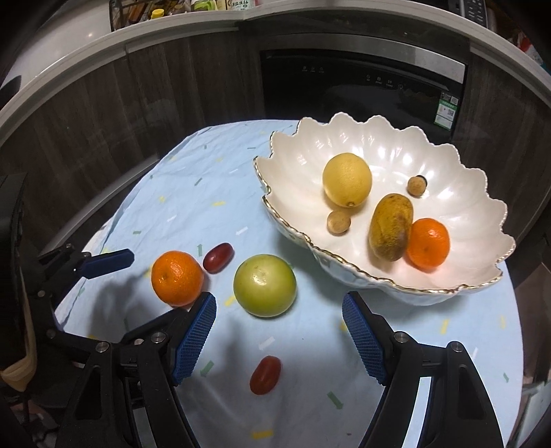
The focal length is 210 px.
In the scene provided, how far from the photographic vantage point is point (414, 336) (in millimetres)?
134

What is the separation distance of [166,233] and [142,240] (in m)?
0.04

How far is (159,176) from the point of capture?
0.29m

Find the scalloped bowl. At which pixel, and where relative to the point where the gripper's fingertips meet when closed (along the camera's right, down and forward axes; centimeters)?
(458, 192), offset (23.2, -9.5, 6.8)

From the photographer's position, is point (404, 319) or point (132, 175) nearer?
point (404, 319)

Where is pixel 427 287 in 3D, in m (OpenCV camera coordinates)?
(0.125, 0.041, 0.142)

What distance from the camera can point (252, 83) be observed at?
57.7 cm

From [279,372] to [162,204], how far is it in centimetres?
24.4

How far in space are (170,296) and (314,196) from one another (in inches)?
6.98

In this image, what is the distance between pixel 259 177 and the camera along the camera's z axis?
6.88 inches

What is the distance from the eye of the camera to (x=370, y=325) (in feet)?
0.27

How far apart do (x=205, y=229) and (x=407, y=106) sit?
0.50m

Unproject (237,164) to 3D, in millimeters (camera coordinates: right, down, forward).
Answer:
(-62, -110, 301)

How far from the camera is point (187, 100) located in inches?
18.26

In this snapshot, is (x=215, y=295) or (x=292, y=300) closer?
(x=292, y=300)

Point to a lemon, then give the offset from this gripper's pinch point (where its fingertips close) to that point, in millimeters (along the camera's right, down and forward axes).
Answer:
(347, 179), offset (64, -92, 60)

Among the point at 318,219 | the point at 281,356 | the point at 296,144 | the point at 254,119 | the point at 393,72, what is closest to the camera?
the point at 281,356

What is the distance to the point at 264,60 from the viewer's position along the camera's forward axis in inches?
19.49

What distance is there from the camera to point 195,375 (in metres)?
0.13
